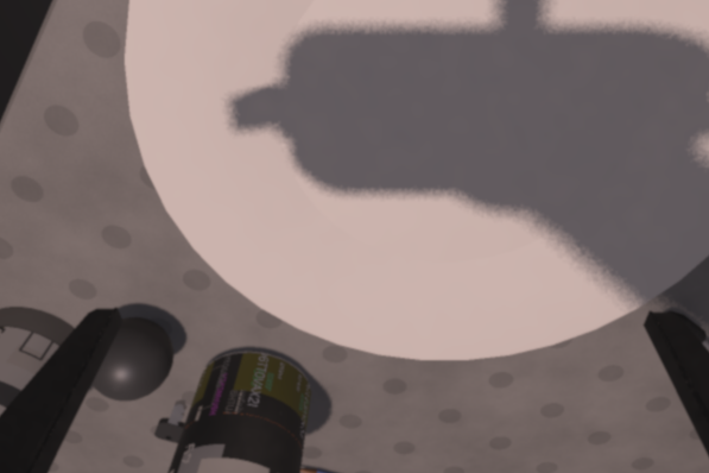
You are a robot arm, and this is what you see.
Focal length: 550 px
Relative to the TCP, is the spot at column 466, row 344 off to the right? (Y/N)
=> Y
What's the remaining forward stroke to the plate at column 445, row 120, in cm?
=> 12.8 cm from the fingertips.
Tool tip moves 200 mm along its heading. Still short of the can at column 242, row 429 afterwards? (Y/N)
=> N
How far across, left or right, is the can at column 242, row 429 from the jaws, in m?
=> Best guess: 0.066 m to the left.
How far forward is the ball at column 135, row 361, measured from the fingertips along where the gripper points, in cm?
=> That'd be 9.3 cm.
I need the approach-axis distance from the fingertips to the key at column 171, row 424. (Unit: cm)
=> Roughly 12.0 cm ahead of the tips.
